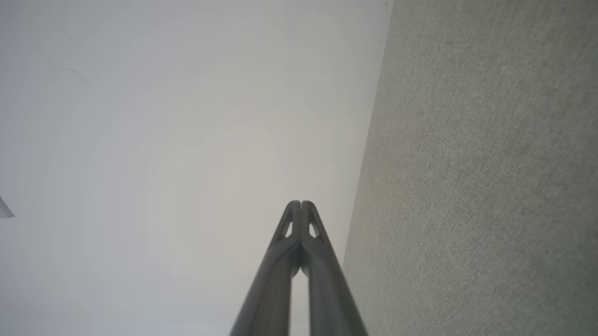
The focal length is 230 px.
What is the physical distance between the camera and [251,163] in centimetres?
56.0

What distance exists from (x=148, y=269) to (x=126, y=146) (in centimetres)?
37.0

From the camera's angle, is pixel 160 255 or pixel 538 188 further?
pixel 160 255

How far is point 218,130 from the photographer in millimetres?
520

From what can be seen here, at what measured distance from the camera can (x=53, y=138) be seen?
1.607 feet

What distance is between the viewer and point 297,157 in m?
0.57

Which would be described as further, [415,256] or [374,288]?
[374,288]

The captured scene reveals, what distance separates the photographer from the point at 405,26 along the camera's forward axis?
265 mm

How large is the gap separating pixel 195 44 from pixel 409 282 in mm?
531

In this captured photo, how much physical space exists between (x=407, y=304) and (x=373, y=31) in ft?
1.60

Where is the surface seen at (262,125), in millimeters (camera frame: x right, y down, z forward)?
(-83, -97, 527)

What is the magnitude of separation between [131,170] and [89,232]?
0.23m

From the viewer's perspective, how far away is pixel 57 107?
18.43 inches

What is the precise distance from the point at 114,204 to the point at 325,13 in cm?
66.2

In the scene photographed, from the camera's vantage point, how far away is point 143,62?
0.45 metres

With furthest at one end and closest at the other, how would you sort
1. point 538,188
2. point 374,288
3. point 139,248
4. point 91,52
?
point 139,248 → point 91,52 → point 374,288 → point 538,188

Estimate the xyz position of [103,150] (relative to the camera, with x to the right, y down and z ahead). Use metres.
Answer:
(-0.445, -0.039, 0.512)

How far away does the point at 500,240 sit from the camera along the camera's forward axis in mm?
136

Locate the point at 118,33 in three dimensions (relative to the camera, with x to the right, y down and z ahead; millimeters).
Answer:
(-344, -256, 424)

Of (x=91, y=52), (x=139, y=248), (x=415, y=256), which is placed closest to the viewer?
(x=415, y=256)

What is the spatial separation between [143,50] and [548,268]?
61.4 centimetres

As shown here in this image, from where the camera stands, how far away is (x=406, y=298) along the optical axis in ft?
0.80

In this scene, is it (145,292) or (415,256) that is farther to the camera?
(145,292)
